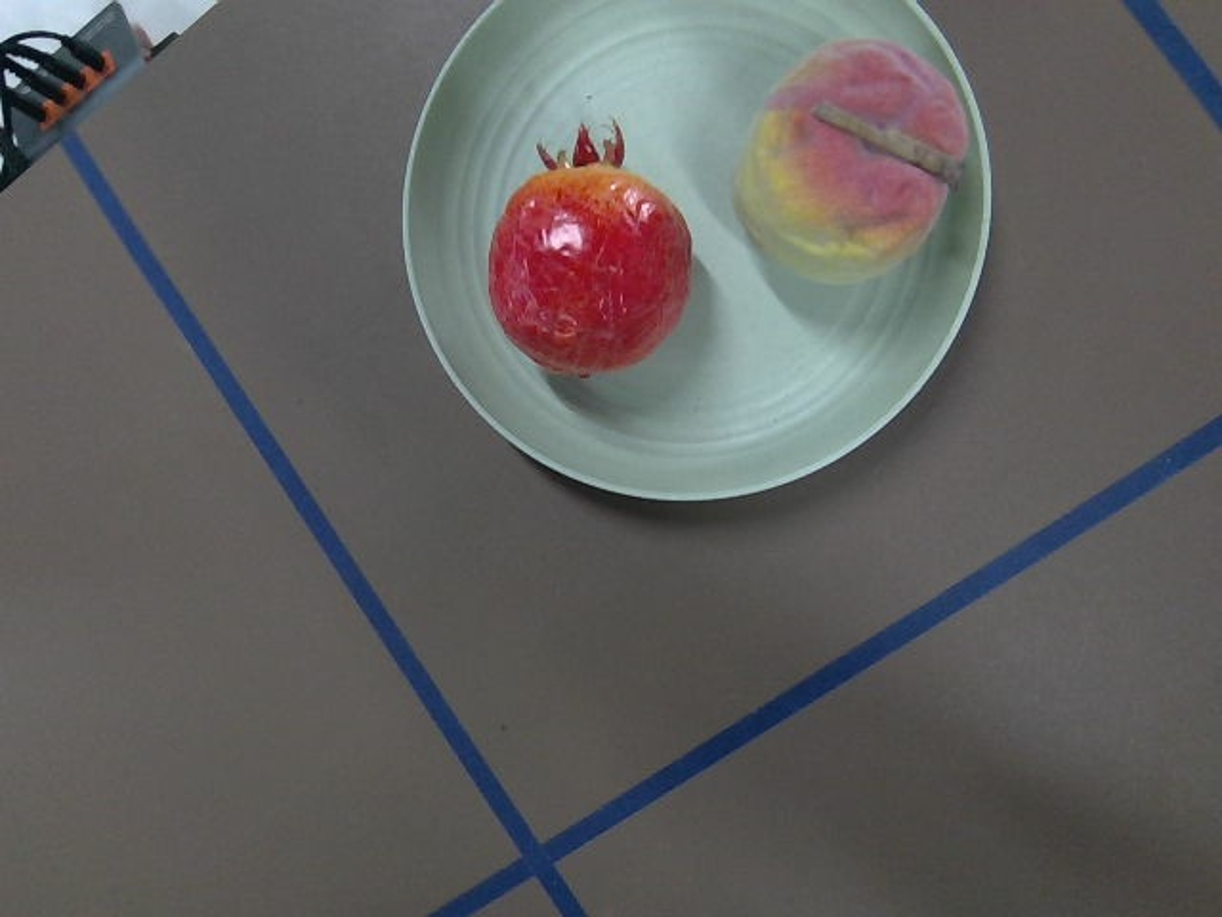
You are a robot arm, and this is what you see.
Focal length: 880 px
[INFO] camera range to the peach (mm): 294
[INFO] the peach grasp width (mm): 69
